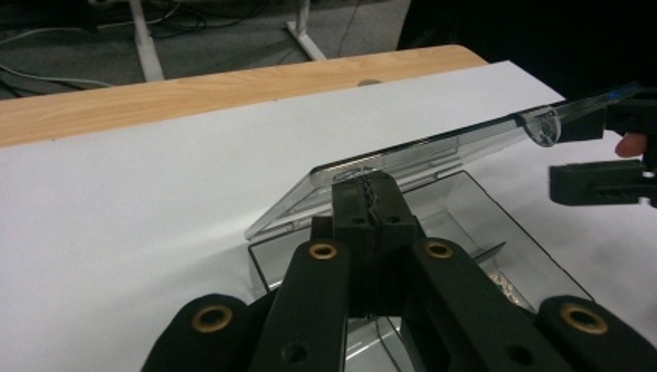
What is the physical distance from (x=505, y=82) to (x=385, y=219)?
49.8 cm

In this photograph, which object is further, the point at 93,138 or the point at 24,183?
the point at 93,138

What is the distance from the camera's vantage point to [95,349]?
0.604 ft

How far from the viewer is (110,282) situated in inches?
8.23

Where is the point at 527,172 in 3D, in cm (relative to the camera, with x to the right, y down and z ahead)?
(20.8, -1.4, 35.1)

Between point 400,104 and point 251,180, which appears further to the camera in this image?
point 400,104

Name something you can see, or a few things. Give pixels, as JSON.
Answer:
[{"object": "lid", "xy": [433, 158]}]

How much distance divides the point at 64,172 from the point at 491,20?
1167 millimetres

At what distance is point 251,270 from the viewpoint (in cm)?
19.7

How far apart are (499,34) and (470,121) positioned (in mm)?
805

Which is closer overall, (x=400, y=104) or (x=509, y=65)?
(x=400, y=104)

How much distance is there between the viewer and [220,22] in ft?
5.870

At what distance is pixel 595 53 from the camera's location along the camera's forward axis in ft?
2.553

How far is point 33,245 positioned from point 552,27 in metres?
1.101

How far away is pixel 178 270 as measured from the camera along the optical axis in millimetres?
221

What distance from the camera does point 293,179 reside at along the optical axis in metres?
0.293

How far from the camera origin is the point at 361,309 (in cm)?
7.8

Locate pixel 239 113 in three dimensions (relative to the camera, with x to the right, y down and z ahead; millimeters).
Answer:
(-90, -73, 338)
